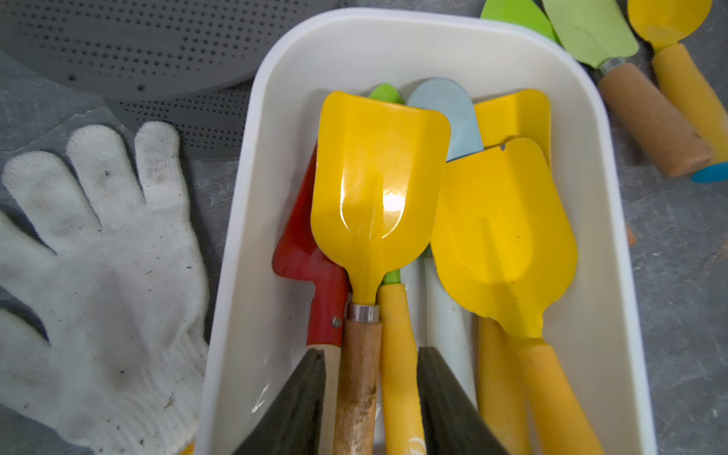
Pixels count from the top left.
> If the wooden handle at pixel (360, 372) and the white glove at pixel (98, 256) were packed in a box in reverse order from how the photo shows them, which side would the wooden handle at pixel (360, 372) be on, left or right?
(A) right
(B) left
B
> Counting objects from the left edge of the photo, would the wooden handle at pixel (360, 372) be counted before the white glove at pixel (98, 256)?
(A) no
(B) yes
A
